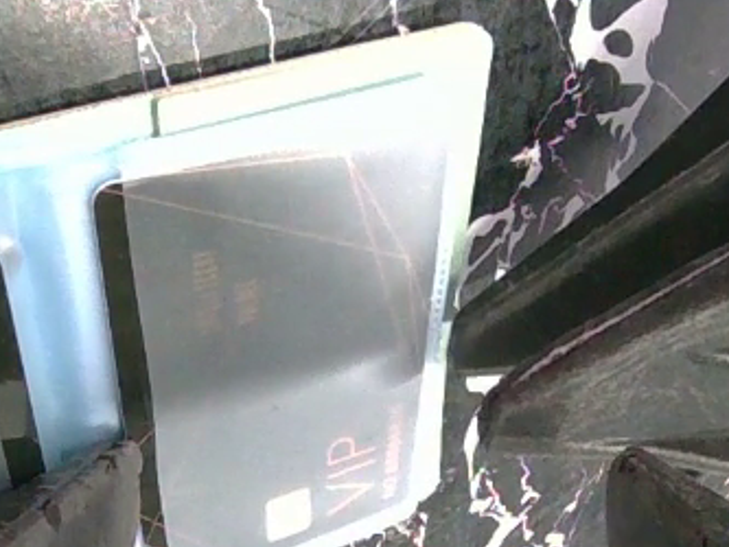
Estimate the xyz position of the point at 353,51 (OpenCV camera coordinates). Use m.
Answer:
(-0.001, -0.032, 0.142)

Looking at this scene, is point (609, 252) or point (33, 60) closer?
point (33, 60)

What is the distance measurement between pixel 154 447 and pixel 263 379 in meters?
0.020

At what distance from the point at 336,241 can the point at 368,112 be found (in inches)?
0.79

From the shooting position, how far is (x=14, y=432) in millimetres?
125

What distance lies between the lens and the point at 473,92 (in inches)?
6.39

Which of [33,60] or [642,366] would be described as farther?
[642,366]

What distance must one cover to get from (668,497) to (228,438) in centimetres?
7.1

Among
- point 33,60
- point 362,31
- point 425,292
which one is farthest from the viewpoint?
point 425,292

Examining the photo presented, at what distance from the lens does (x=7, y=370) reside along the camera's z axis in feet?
0.398

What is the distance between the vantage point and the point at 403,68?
14.8 cm

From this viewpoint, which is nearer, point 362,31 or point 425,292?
point 362,31

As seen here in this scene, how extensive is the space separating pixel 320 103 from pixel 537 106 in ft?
0.181

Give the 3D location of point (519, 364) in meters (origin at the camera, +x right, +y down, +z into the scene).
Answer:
(0.026, 0.015, 0.156)

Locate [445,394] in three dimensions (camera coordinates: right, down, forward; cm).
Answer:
(1.7, 2.6, 20.1)

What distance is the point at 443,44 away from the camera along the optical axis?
0.152 m

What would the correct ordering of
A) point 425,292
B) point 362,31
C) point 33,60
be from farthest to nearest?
1. point 425,292
2. point 362,31
3. point 33,60

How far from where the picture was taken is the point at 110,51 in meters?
0.120

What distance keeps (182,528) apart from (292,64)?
0.078 metres

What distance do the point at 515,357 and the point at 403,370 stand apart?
21 mm

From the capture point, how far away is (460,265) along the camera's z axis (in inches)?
6.84

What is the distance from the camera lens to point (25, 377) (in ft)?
0.407

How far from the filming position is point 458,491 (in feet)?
0.742
